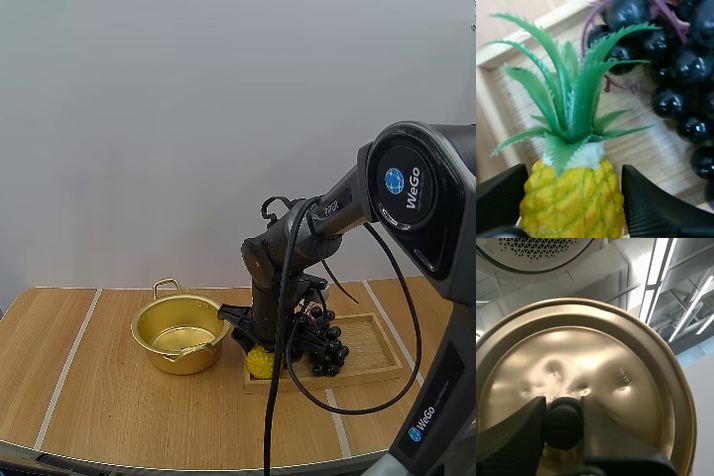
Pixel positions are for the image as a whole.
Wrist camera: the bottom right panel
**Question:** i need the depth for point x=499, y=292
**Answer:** About 1.16 metres.

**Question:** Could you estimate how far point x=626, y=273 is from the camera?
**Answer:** About 1.12 metres.

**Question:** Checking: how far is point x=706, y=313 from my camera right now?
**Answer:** About 2.00 metres.

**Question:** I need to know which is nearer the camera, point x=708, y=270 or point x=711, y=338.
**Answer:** Point x=708, y=270.

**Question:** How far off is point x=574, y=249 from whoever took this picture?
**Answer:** About 0.75 metres.

